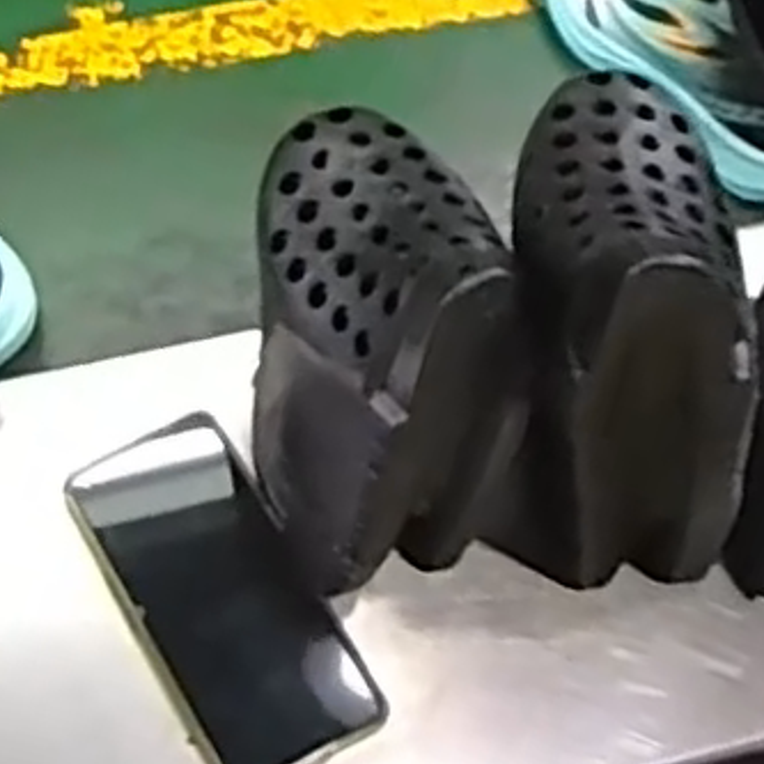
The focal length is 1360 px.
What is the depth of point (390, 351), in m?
0.483
